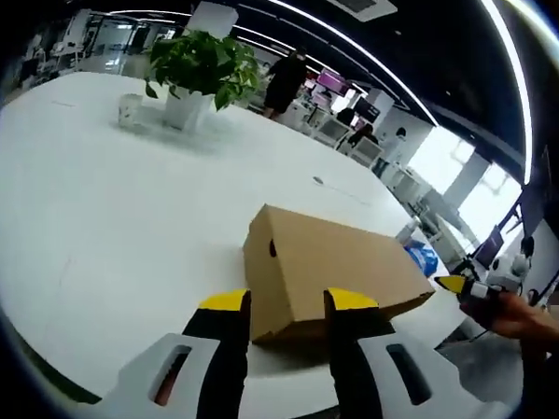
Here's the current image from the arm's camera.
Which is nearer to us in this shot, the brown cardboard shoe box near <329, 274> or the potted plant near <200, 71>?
brown cardboard shoe box
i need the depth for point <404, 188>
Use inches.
158.8
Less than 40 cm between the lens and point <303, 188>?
No
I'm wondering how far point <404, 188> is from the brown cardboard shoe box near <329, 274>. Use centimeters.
487.4
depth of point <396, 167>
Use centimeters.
369.9
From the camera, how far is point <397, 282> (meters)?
0.226
